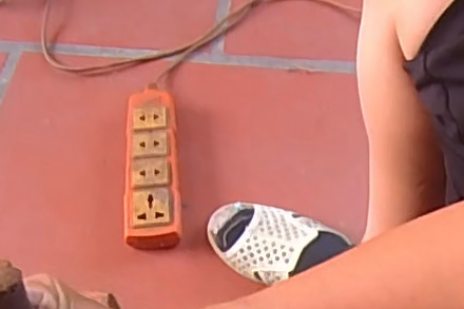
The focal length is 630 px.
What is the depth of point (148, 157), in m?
0.72
